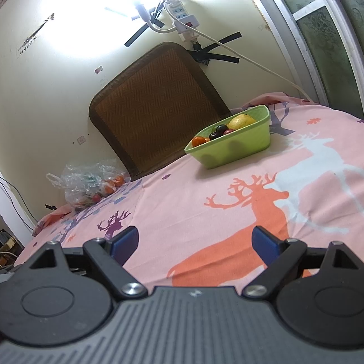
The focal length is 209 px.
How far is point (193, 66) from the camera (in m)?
0.557
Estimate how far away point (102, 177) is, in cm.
67.4
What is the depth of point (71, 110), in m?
0.629
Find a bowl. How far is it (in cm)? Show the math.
Location: (230, 145)
Edges: (190, 154), (269, 124)
Size in pixels = √((269 − 190)² + (154 − 124)²) = 85 px
True size ≈ 15.1 cm
Depth = focal length × true size ÷ size in pixels = 209 × 15.1 ÷ 85 = 37.1 cm
